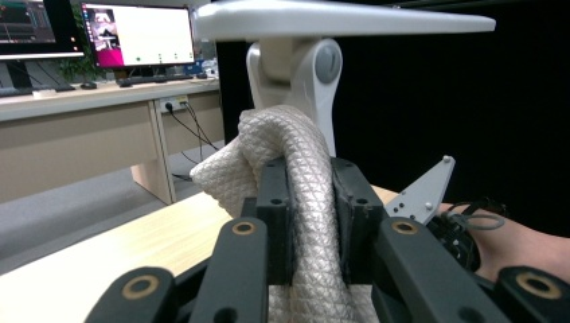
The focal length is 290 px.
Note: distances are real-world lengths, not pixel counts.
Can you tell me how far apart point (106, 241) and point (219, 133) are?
4.951ft

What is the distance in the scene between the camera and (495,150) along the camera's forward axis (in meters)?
1.043

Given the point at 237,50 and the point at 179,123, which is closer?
the point at 237,50

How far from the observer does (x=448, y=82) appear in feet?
3.528

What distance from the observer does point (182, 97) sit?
1702 millimetres

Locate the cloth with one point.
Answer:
(285,152)

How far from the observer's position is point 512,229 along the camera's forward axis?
253 millimetres

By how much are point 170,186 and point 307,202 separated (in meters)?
1.883

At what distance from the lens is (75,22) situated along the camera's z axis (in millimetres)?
1611

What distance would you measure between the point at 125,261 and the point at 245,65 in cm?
132.4

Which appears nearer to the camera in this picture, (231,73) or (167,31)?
(231,73)

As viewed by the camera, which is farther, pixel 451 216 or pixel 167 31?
pixel 167 31

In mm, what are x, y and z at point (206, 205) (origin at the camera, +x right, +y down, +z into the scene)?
(-157, 87, 586)

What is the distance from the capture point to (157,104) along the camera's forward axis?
5.308ft

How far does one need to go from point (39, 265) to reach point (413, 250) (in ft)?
1.829

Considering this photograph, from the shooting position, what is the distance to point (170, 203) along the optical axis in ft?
6.107

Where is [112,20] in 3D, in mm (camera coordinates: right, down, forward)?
(-1004, -820, 1684)

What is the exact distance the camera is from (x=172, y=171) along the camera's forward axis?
2273 millimetres
